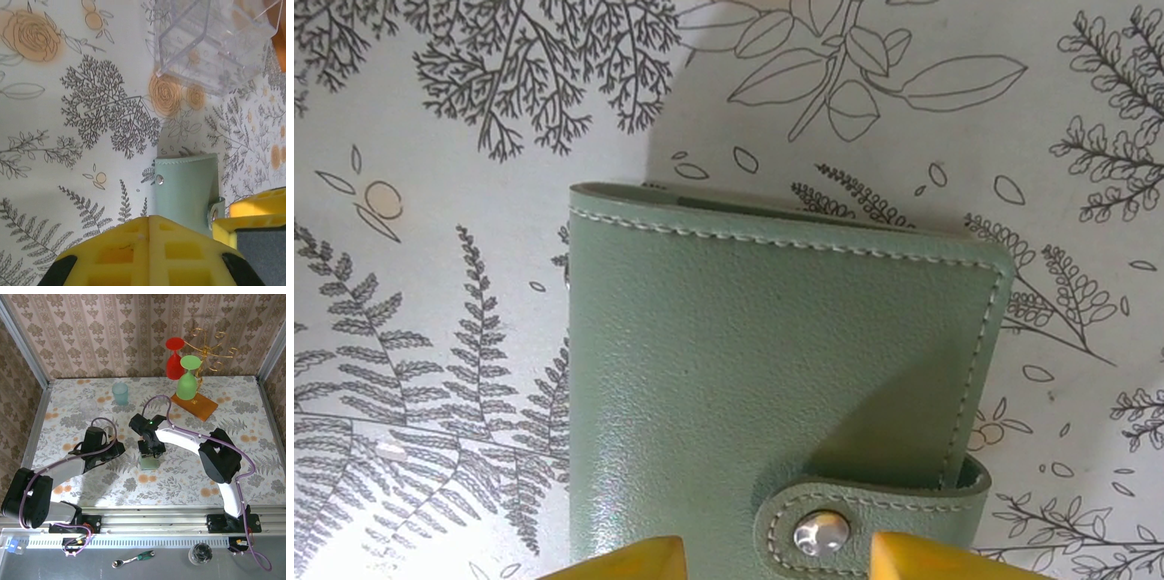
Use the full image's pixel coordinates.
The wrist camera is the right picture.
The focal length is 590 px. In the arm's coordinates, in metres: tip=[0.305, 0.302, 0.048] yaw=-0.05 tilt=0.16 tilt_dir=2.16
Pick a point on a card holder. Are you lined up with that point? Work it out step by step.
Card holder: pixel (767, 356)
Where the gripper would land: (782, 530)
Error right in the image ~ -0.002 m
Error up in the image ~ 0.030 m
Image right, in the arm's axes = (cos(yaw), sin(yaw)) = (cos(-0.05), sin(-0.05)) = (0.999, -0.050)
Image up, in the arm's axes = (-sin(yaw), cos(yaw)) = (0.050, 0.999)
Move = error right * image right + error up * image up = -0.002 * (0.999, -0.050) + 0.030 * (0.050, 0.999) = (0.000, 0.030) m
New position = tip + move = (0.305, 0.302) + (0.000, 0.030) = (0.305, 0.332) m
Length of the move = sqrt(0.000**2 + 0.030**2) = 0.030 m
Lined up (within 0.02 m)? 0.030 >= 0.02, so no
